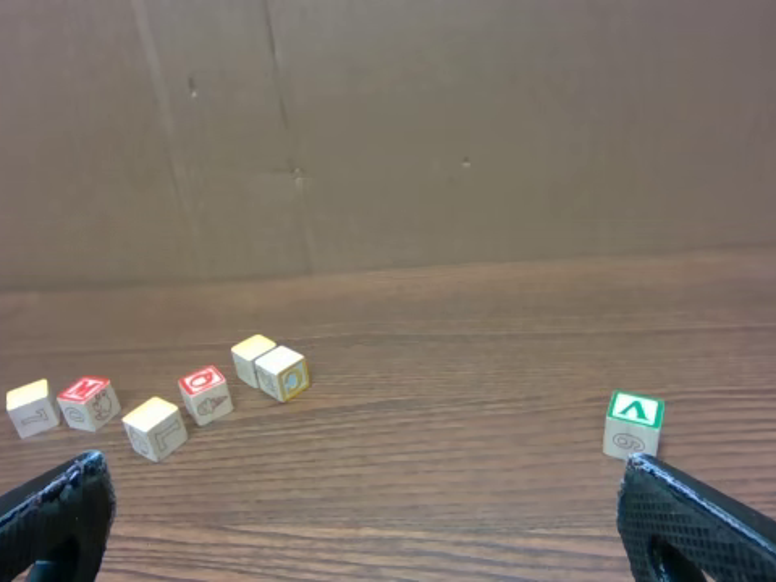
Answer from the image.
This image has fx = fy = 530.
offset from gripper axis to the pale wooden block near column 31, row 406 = Left by 267 mm / down by 188 mm
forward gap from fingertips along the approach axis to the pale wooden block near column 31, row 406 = 266 mm
